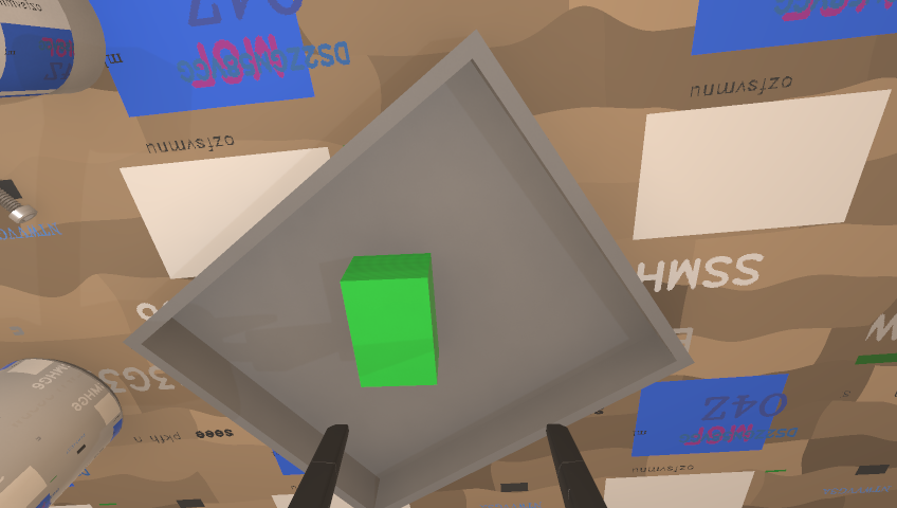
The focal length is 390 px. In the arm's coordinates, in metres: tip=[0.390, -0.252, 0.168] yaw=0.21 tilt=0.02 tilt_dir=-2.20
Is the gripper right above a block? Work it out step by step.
Block: pixel (392, 319)
Going straight down, the gripper lands at: (450, 294)
Gap right in the image ≈ -0.027 m
Gap up in the image ≈ 0.002 m
Image right, in the arm's axes = (cos(yaw), sin(yaw)) = (cos(0.21), sin(0.21)) = (0.978, 0.208)
Image up, in the arm's axes = (-sin(yaw), cos(yaw)) = (-0.208, 0.978)
Move = gap right × image right + gap up × image up = -0.027 × (0.978, 0.208) + 0.002 × (-0.208, 0.978) = (-0.027, -0.004) m
Target = tip + move = (0.390, -0.252) + (-0.027, -0.004) = (0.363, -0.256) m
Distance to move = √((-0.027)² + (-0.004)²) = 0.027 m
Lined up (within 0.02 m)? 0.027 ≥ 0.02, so no
